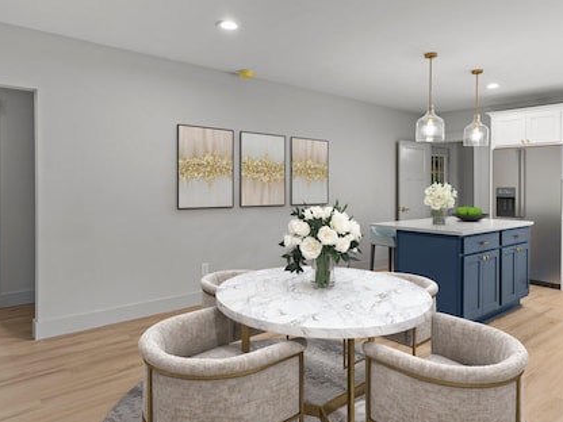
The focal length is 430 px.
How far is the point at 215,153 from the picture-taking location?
14.8ft

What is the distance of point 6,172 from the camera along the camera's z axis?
4.56 m

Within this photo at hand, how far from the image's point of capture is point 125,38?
356 centimetres

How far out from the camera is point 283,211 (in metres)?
5.22

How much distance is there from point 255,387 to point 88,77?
315 cm

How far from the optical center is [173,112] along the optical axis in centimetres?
421

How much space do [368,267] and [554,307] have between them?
233 cm

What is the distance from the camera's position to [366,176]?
6.20m

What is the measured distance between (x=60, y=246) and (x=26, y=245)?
4.77 feet

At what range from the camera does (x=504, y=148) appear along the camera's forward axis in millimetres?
5592

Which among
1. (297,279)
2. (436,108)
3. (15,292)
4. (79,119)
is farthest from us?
(436,108)

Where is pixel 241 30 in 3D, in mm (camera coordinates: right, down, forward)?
(-318, -1445, 3352)

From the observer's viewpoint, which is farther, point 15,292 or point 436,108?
point 436,108

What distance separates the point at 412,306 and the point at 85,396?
6.60 ft

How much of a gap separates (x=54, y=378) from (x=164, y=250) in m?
1.57

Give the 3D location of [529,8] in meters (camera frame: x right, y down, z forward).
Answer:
(1.71, -1.40, 2.85)

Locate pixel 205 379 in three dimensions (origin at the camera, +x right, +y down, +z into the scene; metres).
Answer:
(-0.27, 0.60, 1.56)

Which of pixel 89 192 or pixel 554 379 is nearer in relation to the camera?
pixel 554 379

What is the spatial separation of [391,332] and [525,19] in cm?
269

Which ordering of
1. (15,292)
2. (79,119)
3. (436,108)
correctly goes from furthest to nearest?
(436,108), (15,292), (79,119)

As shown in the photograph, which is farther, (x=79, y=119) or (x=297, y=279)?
(x=79, y=119)

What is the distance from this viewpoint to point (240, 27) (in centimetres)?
329

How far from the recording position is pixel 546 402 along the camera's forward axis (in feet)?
8.34
